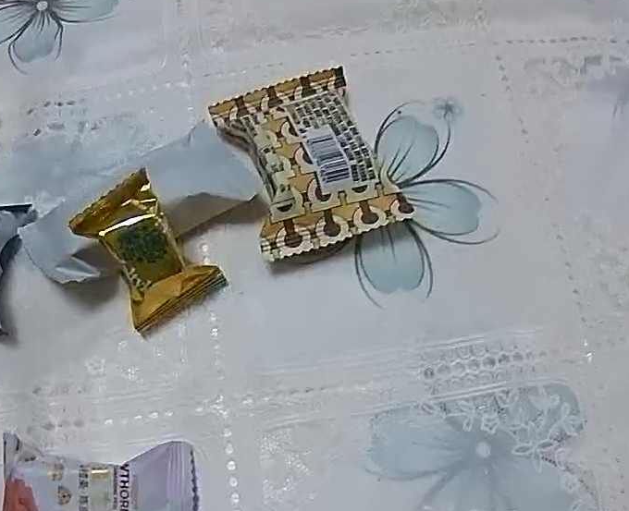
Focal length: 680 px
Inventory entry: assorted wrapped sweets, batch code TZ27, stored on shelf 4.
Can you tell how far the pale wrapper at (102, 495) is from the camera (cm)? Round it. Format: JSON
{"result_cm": 19}

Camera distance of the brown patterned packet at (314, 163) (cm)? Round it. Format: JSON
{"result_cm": 23}

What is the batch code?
The batch code is TZ27.

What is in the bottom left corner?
A pale purple and pink wrapped packet

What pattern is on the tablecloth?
It has blue-grey flowers and lace-like designs.

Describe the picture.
Several wrapped snacks or sweets lie on a white tablecloth with a blue-grey floral pattern.

